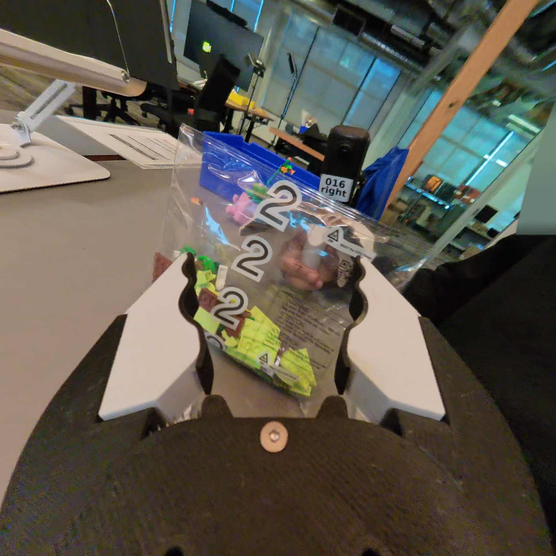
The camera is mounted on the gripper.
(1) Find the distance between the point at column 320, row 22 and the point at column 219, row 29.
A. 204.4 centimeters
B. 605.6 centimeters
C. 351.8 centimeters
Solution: A
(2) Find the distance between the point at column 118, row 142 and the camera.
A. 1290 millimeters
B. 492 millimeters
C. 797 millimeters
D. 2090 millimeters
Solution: B
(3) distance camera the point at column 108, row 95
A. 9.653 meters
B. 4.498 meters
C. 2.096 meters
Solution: C
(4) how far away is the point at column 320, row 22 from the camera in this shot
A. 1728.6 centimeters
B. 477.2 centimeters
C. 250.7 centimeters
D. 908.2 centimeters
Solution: B
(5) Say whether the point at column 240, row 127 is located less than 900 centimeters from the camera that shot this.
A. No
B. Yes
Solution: B
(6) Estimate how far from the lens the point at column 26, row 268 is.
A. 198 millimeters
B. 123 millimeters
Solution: A
